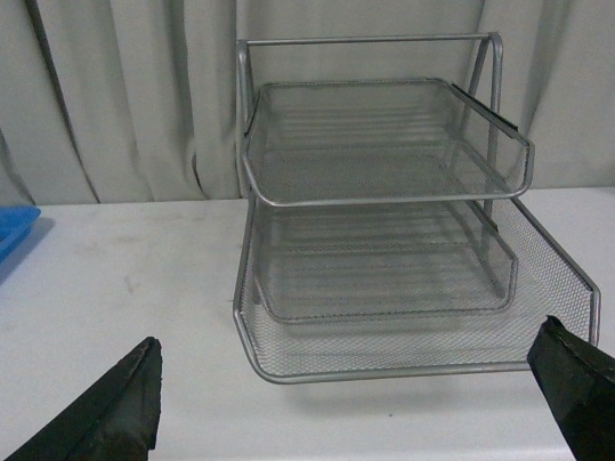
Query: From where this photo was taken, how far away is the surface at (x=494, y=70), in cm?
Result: Looks like 51.2 centimeters.
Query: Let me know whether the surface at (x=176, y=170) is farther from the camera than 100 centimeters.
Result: Nope
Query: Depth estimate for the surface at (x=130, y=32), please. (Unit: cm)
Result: 58.4 centimeters, roughly.
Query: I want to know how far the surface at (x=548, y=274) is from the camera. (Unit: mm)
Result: 373 millimeters, roughly.
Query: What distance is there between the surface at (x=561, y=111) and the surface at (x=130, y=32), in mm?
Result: Somewhere around 610 millimeters.
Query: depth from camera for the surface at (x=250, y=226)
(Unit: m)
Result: Approximately 0.398 meters.
